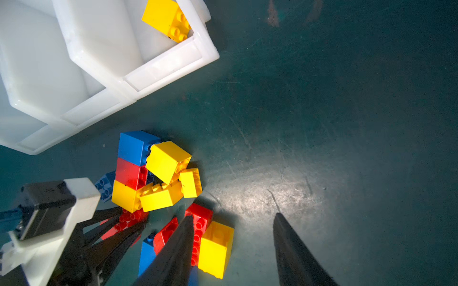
> If the photo is revealed on screen with an upward wipe, which of the small blue brick at (136,141) or the yellow lego at (218,235) shows up first?
the yellow lego
> If the yellow lego at (218,235) were slid straight toward the small blue brick at (136,141), would it move left or right across the image?
left
> If you stood beside the camera facing the same way as the lens, which side is the small blue brick at (136,141) on, right or left?
left
